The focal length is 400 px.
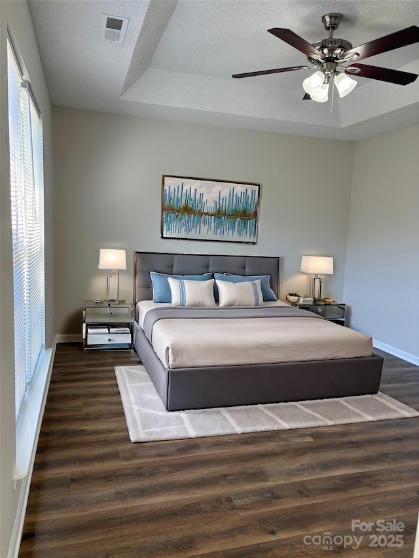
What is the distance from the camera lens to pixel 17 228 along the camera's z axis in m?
2.04

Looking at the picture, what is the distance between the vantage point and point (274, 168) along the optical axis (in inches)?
212

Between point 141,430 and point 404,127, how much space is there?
444cm

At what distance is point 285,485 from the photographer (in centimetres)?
227

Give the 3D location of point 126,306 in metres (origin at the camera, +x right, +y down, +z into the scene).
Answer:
(-0.97, 0.32, 4.67)

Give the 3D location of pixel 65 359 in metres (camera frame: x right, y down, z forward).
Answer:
(-1.51, 0.85, 4.23)

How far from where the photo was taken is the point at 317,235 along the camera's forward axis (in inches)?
224

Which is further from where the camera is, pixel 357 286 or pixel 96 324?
pixel 357 286

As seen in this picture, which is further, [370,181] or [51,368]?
[370,181]

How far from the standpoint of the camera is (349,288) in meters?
5.79

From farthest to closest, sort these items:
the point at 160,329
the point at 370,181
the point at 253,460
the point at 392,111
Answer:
1. the point at 370,181
2. the point at 392,111
3. the point at 160,329
4. the point at 253,460

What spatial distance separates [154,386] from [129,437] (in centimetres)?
86

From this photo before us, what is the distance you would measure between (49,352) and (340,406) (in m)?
2.69

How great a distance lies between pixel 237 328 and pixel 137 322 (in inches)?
61.6

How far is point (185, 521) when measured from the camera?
1950 millimetres

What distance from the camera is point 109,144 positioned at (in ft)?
15.7

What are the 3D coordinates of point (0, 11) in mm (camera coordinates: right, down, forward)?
(-789, -1013, 1526)

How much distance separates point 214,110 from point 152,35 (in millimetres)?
1419

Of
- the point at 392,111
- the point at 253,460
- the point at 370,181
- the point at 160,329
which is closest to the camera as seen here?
the point at 253,460

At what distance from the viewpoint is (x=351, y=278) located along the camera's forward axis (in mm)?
5750

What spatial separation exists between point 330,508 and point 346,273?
4220 millimetres

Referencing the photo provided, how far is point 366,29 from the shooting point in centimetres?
316

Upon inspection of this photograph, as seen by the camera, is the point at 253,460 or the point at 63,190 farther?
the point at 63,190
